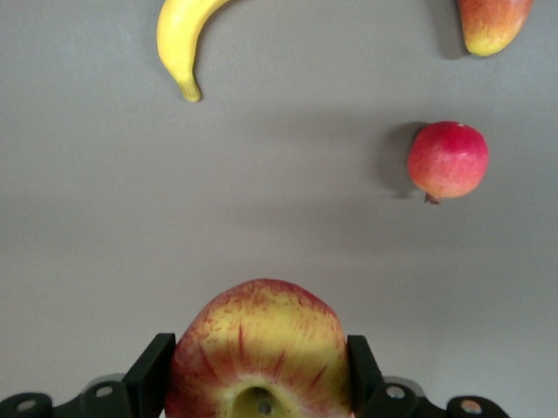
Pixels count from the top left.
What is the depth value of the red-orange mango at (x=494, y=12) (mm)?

344

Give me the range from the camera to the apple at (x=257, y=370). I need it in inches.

4.8

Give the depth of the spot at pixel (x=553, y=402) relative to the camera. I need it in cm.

55.7

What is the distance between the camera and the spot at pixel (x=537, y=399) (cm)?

55.5

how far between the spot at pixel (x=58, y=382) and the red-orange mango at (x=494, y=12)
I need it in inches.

27.2

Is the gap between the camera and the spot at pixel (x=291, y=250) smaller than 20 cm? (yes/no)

No

